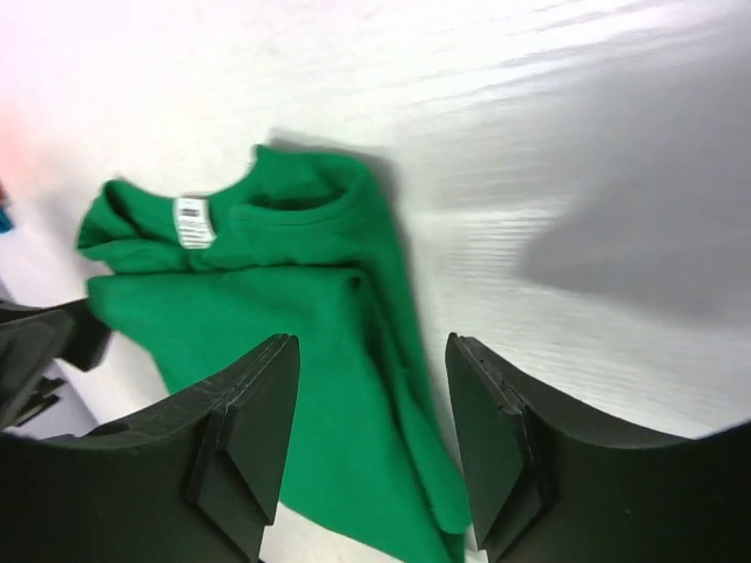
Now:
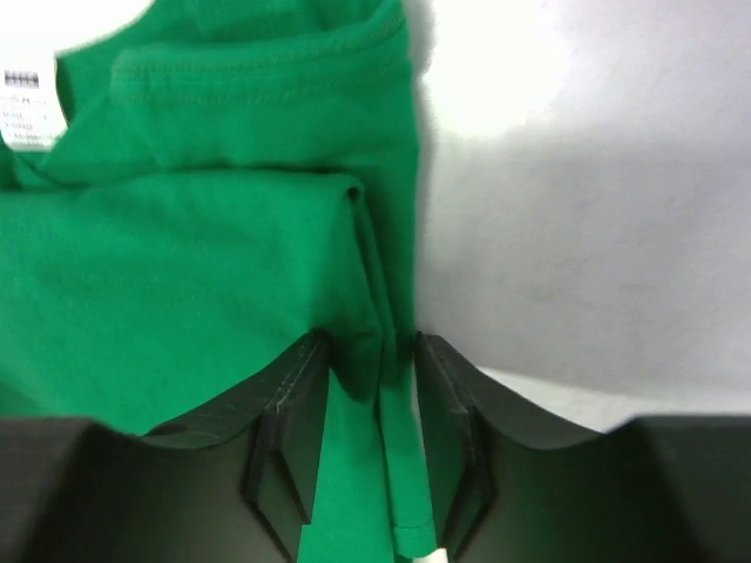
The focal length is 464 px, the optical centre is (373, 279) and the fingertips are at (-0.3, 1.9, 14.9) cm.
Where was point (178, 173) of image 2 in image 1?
[267, 268]
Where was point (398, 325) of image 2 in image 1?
[410, 365]
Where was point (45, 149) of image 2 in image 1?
[204, 248]
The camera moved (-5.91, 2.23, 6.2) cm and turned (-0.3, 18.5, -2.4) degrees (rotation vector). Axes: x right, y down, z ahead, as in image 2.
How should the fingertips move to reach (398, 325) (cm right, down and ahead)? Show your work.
In image 1: (410, 365)
Lens distortion: small
Corrected for the turn = (410, 365) rotated by (0.3, -18.5, 2.4) degrees = (254, 363)
Disparity in x = 254 − 398 = -144 px
Pixels from centre = 254 − 373 = -119 px
Depth = (focal length × move right − pixels from centre × move ahead) ÷ disparity = (464 × (-5.91) − (-119) × 6.2) ÷ (-144) = (-2742.24 − (-737.8)) ÷ (-144) = -2004.44 ÷ (-144) = 13.9 cm
Right of the camera = (x − centre x) × depth ÷ focal length = (398 − 373) × 13.9 ÷ 464 = 0.7 cm
Down from the camera = (y − centre y) × depth ÷ focal length = (325 − 279) × 13.9 ÷ 464 = 1.4 cm
From the fingertips = (right, down, depth) − fingertips = (0.7, 1.4, 13.9) − (-0.3, 1.9, 14.9) = (1.0, -0.5, -1.0) cm
Is that point where the fingertips would close? maybe
